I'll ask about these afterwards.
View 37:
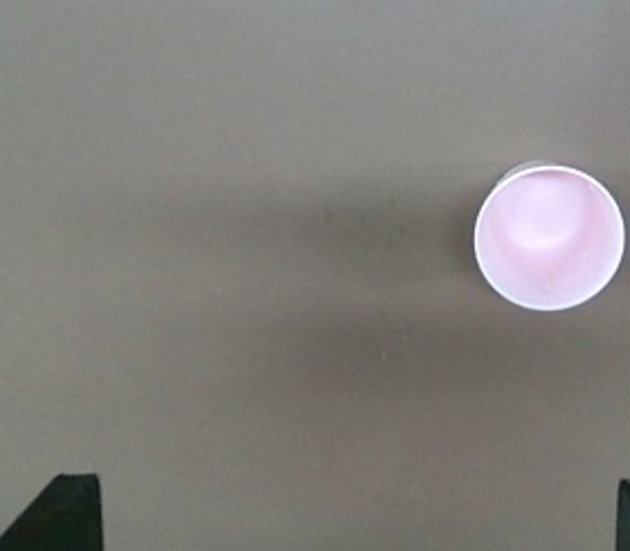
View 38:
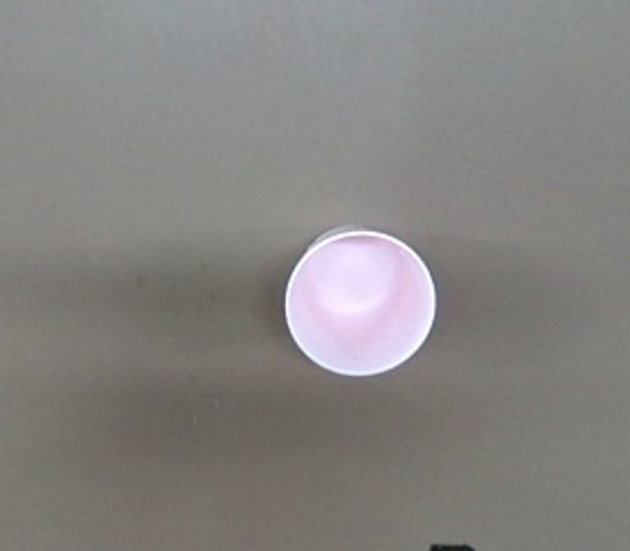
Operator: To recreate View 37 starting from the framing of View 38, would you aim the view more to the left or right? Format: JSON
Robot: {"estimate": "left"}
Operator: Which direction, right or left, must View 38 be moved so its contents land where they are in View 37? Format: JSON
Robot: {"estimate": "right"}
